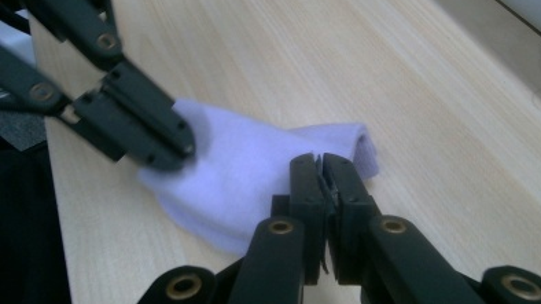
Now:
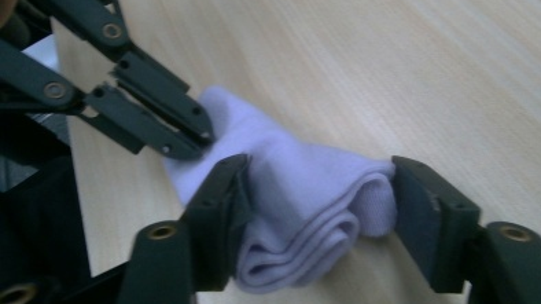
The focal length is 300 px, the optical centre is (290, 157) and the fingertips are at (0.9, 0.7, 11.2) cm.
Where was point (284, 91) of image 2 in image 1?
[275, 100]
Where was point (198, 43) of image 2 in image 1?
[191, 47]
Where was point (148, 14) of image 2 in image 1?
[140, 15]
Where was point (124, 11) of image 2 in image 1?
[116, 15]
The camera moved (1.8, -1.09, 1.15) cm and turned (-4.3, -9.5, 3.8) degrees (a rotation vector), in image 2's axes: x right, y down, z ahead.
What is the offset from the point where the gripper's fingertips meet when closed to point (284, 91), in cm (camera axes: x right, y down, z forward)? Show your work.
Match in image 1: (275, 100)
Lens distortion: small
Corrected for the turn = (275, 100) rotated by (4.3, 9.5, -3.8) degrees = (320, 75)
Shift in x = 320 − 284 = 36 px
Pixels from centre = 320 − 290 = 30 px
Depth = (focal length × move right − pixels from centre × move ahead) / shift = (300 × 1.8 − 30 × 1.15) / 36 = (540 − 34.5) / 36 = 505.5 / 36 = 14.0 cm
Right of the camera = (x − centre x) × depth / focal length = (284 − 290) × 14.0 / 300 = -0.3 cm
Down from the camera = (y − centre y) × depth / focal length = (91 − 157) × 14.0 / 300 = -3.1 cm
From the fingertips = (right, down, depth) − fingertips = (-0.3, -3.1, 14.0) − (0.9, 0.7, 11.2) = (-1.2, -3.8, 2.8) cm
Would closing now pinch that exact spot? no
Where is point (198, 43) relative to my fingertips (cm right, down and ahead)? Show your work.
Match in image 1: (191, 47)
Lens distortion: small
Corrected for the turn = (191, 47) rotated by (4.3, 9.5, -3.8) degrees = (234, 31)
Shift in x = 234 − 198 = 36 px
Pixels from centre = 234 − 290 = -56 px
Depth = (focal length × move right − pixels from centre × move ahead) / shift = (300 × 1.8 − (-56) × 1.15) / 36 = (540 − (-64.4)) / 36 = 604.4 / 36 = 16.8 cm
Right of the camera = (x − centre x) × depth / focal length = (198 − 290) × 16.8 / 300 = -5.2 cm
Down from the camera = (y − centre y) × depth / focal length = (43 − 157) × 16.8 / 300 = -6.4 cm
From the fingertips = (right, down, depth) − fingertips = (-5.2, -6.4, 16.8) − (0.9, 0.7, 11.2) = (-6.1, -7.1, 5.6) cm
Would closing now pinch that exact spot? no
